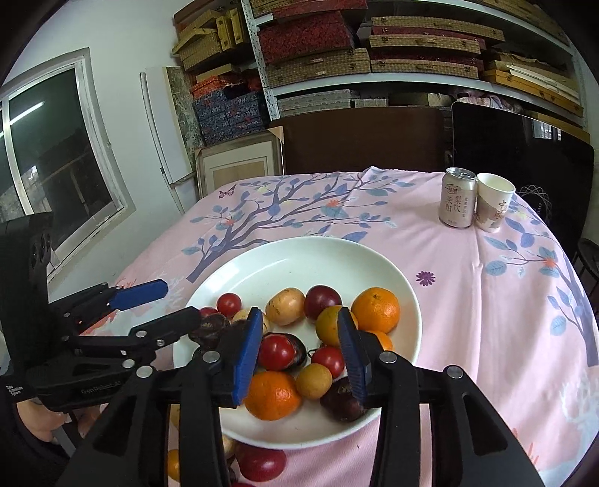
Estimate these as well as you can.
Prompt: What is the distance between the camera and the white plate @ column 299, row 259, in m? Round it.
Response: About 0.31 m from the camera.

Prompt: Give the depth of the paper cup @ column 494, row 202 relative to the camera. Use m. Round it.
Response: 0.26 m.

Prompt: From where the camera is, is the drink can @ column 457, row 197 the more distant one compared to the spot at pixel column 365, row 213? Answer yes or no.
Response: no

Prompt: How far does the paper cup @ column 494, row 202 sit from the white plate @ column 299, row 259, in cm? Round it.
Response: They're about 32 cm apart.

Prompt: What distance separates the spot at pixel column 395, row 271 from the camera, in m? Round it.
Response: 0.24 m.

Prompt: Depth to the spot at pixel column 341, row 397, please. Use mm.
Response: About 144 mm.

